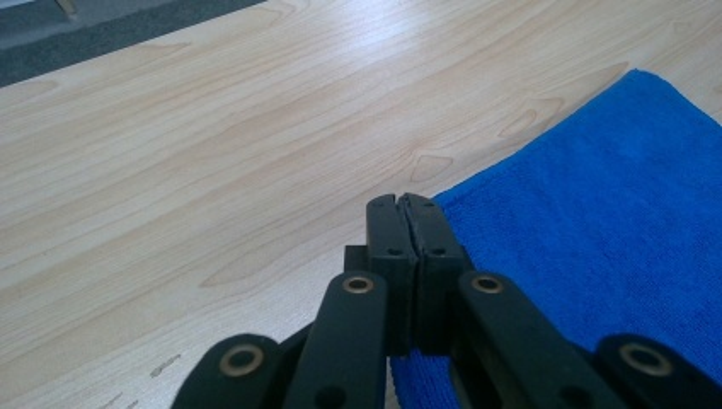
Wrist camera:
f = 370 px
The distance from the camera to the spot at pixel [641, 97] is 25 cm.
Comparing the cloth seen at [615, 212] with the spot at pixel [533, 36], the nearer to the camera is the cloth seen at [615, 212].
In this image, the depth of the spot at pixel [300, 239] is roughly 20 cm.
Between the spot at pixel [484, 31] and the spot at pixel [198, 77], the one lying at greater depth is the spot at pixel [484, 31].
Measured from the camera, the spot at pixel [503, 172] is 22 cm away.
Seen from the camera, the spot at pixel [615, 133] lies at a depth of 23 cm.
